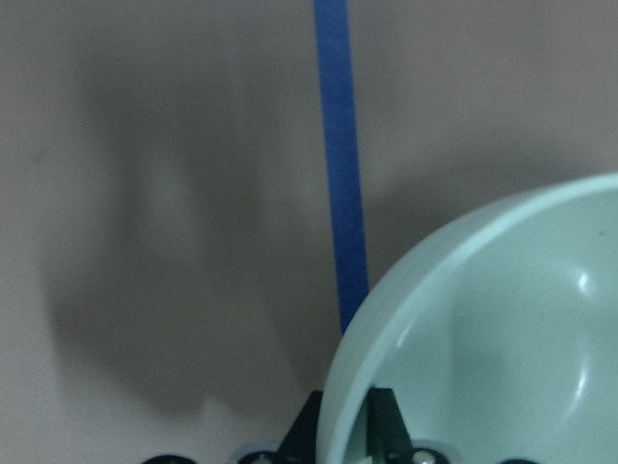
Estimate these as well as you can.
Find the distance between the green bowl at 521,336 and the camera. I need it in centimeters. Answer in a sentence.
The camera sees the green bowl at 521,336 at a depth of 15.6 centimeters.
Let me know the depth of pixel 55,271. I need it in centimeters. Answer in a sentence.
From the viewpoint of this photo, pixel 55,271 is 14.0 centimeters away.
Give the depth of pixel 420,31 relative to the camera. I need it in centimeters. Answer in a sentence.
From where the picture was taken, pixel 420,31 is about 15.0 centimeters away.
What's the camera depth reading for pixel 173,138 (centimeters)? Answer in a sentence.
From where the picture was taken, pixel 173,138 is about 14.1 centimeters away.
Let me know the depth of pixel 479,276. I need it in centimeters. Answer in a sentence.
The camera's distance to pixel 479,276 comes out to 15.0 centimeters.
